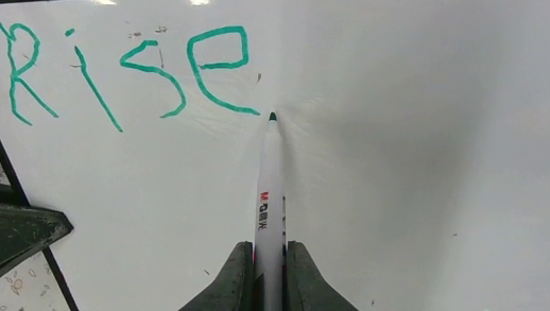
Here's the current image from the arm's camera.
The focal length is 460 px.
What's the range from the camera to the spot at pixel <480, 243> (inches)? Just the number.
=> 8.2
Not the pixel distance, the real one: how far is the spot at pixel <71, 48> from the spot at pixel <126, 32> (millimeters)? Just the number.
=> 27
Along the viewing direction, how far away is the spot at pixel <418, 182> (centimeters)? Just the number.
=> 19.9
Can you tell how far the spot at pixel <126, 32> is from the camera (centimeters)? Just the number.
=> 19.0
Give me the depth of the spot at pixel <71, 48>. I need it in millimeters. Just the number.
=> 198
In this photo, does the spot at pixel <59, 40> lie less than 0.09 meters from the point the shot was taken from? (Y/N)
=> N.
